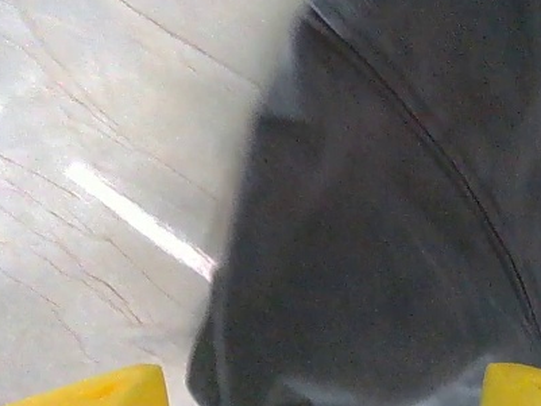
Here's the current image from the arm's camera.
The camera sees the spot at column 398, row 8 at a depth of 15.7 centimeters.
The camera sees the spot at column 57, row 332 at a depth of 19.5 centimeters.
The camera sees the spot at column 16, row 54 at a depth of 15.4 centimeters.
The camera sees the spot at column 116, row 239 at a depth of 18.2 centimeters.
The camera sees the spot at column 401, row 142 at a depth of 17.6 centimeters.
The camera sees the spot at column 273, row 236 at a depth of 17.3 centimeters.
